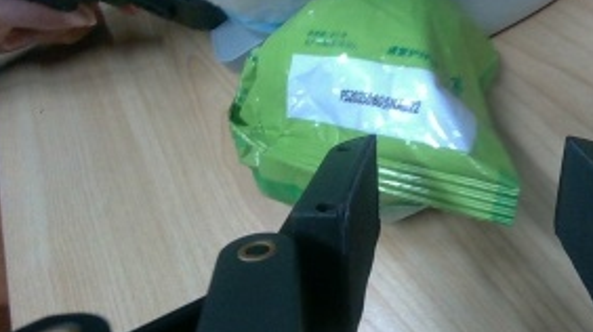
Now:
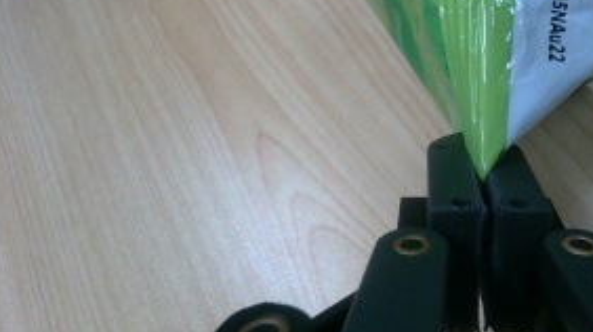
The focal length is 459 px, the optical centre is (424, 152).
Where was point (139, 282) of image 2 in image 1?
out of view
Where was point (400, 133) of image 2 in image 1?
[499, 306]
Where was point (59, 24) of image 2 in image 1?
[139, 182]
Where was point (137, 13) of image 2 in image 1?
[212, 169]
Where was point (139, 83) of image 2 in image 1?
[217, 247]
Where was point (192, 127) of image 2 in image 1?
hidden
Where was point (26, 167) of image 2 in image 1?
out of view
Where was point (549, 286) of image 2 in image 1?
on the gripper
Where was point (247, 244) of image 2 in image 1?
out of view
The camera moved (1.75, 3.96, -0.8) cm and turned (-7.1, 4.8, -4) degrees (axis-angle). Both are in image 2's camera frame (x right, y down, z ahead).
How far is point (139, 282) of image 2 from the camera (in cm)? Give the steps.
Same point in image 1: out of view, so can't triangulate
Estimated depth ≈ 15.6 cm
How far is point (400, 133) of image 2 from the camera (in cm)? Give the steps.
Same point in image 1: (499, 306)
Lens distortion: small
Without the rotation = (499, 306) rotated by (7.1, -4.8, 4) degrees = (450, 247)
Shift in y = 247 - 133 = 114 px
Pixels from centre = 247 - 152 = 95 px
Depth = (focal length × move down - pixels from centre × move ahead) / shift = (459 × 3.96 - 95 × (-0.8)) / 114 = (1817.64 - (-76)) / 114 = 1893.64 / 114 = 16.6 cm
